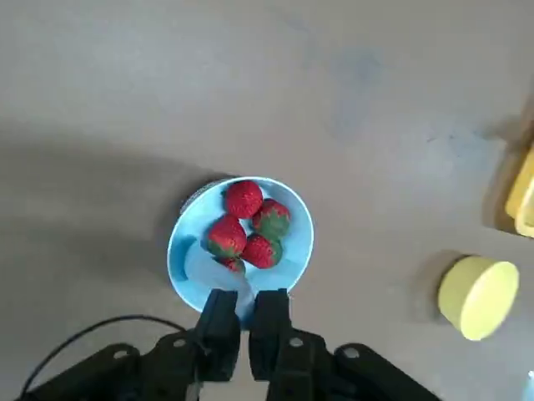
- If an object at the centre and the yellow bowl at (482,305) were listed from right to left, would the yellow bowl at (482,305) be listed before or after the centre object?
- before
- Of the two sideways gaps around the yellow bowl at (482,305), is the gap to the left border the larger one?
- yes
